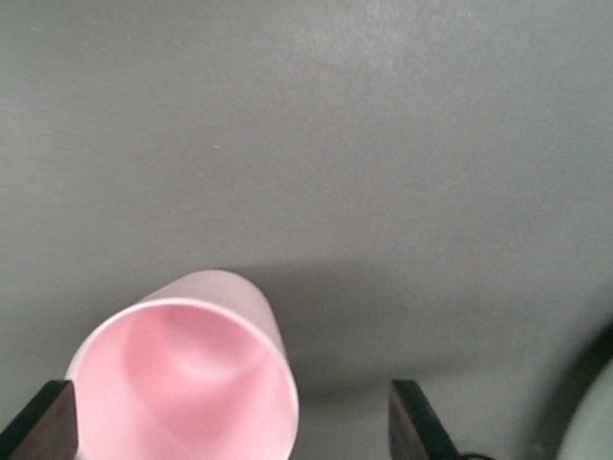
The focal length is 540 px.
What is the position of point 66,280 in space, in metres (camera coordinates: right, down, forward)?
(-0.114, 0.024, 0.245)

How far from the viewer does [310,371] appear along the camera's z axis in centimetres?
25.6

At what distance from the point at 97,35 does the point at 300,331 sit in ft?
0.54

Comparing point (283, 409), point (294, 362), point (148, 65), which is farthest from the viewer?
point (294, 362)

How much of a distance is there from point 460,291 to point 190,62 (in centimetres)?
16.1

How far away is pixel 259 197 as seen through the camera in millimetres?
243

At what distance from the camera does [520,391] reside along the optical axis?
260 millimetres

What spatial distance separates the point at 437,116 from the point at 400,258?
0.07 metres

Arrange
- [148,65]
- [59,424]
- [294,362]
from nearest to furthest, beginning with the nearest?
[59,424], [148,65], [294,362]

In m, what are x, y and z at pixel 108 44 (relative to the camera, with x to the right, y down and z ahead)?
(-0.090, -0.084, 0.230)

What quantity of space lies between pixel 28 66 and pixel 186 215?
100 millimetres

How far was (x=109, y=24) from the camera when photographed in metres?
0.23

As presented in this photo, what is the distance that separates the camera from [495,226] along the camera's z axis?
0.25 metres

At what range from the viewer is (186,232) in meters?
0.24

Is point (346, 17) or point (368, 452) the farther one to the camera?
point (368, 452)

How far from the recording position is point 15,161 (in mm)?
236

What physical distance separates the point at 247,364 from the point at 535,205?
149 millimetres

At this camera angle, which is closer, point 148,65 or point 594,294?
point 148,65

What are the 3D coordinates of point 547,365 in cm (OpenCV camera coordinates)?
(11.1, 6.3, 25.9)

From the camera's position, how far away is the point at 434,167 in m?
0.24

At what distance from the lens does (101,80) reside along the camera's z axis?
23.2cm

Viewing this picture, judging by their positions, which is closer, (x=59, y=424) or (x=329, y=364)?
(x=59, y=424)

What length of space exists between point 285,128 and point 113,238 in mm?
95
